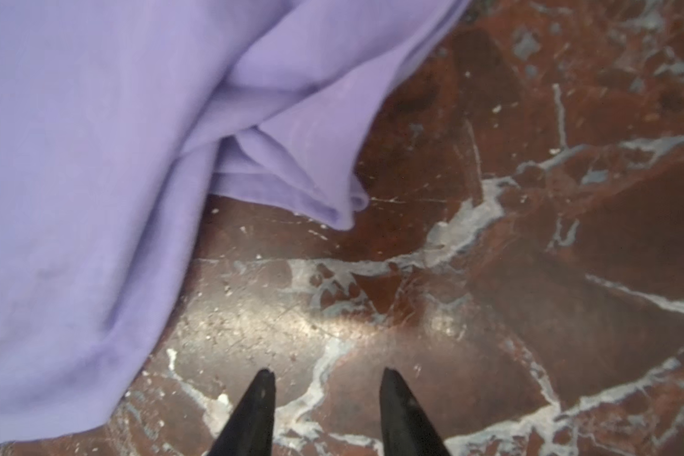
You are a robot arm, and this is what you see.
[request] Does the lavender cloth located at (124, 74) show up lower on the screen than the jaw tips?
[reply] no
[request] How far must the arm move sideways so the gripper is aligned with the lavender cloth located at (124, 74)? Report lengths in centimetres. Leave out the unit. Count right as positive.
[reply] -7.3
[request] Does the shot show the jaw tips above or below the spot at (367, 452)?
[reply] above
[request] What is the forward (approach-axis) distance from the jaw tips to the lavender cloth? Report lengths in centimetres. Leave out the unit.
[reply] 6.3
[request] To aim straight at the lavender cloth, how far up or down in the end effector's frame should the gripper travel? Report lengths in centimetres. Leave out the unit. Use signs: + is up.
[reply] 7.8
